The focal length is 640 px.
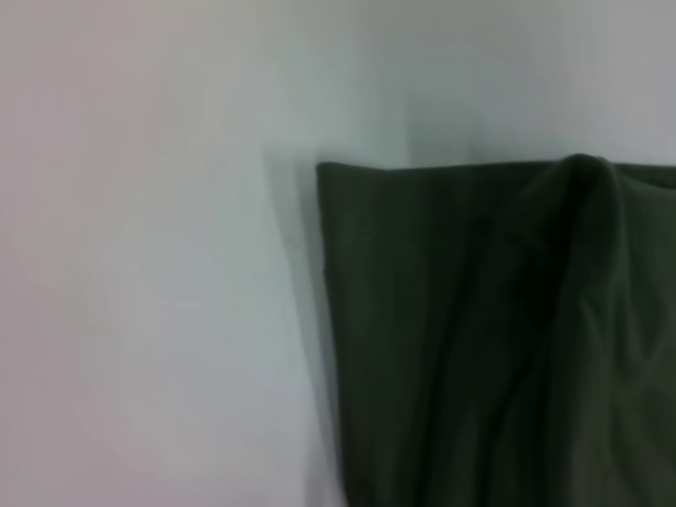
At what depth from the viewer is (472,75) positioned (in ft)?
0.849

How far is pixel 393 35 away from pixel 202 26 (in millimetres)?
74

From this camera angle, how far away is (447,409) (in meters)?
0.222

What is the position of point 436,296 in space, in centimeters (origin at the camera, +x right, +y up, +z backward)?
(3.8, -1.4, -23.0)

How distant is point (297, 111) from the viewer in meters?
0.221

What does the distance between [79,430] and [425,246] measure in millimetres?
127

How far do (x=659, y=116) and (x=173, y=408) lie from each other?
257 mm

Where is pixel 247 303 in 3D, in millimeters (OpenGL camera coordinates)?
(-26, -15, -203)

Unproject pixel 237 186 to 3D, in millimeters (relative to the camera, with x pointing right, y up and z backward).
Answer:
(-30, 23, -207)

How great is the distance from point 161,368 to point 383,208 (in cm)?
9.2

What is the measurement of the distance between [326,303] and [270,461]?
53 mm

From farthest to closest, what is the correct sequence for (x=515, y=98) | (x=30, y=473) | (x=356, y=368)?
(x=515, y=98) → (x=356, y=368) → (x=30, y=473)

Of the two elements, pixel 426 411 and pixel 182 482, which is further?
pixel 426 411

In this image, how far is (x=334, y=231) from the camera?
0.707 feet

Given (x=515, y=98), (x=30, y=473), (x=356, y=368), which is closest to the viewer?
(x=30, y=473)

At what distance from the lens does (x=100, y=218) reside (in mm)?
187

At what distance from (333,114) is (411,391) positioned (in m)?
0.100

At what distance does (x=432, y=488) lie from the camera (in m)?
0.214

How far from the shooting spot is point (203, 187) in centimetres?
20.2

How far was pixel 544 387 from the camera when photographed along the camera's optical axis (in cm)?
22.9

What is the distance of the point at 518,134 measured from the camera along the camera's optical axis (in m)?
0.266

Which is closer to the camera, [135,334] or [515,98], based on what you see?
[135,334]
